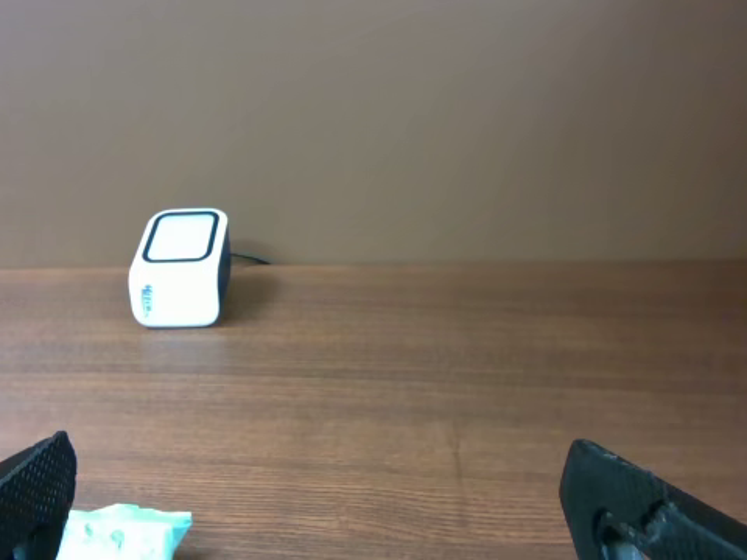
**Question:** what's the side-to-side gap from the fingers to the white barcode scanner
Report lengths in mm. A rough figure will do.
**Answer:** Left: 139 mm.

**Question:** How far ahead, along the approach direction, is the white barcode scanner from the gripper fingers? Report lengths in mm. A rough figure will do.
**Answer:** 379 mm.

